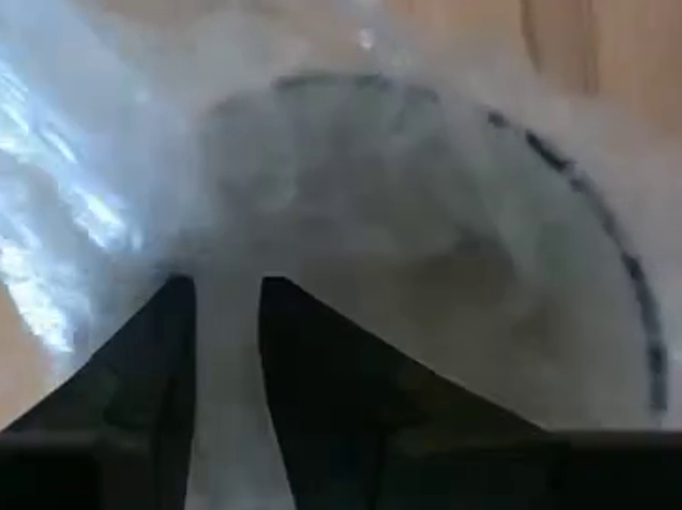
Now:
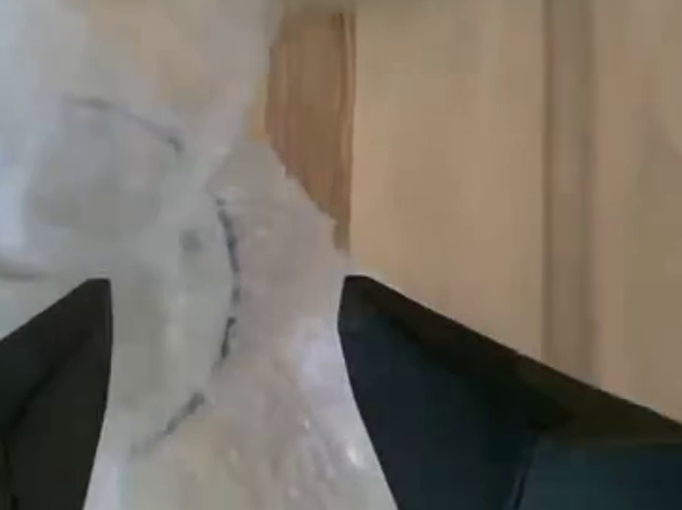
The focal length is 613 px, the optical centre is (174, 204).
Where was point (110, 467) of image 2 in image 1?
hidden
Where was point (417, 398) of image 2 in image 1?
on the gripper
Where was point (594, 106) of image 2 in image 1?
out of view
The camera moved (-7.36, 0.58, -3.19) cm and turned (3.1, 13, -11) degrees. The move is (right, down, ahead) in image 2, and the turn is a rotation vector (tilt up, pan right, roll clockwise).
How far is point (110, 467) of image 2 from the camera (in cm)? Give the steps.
In image 1: hidden, so can't triangulate
Depth ≈ 22.9 cm
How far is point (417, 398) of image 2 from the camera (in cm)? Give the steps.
In image 1: it moves with the camera, so can't triangulate
Depth ≈ 7.9 cm
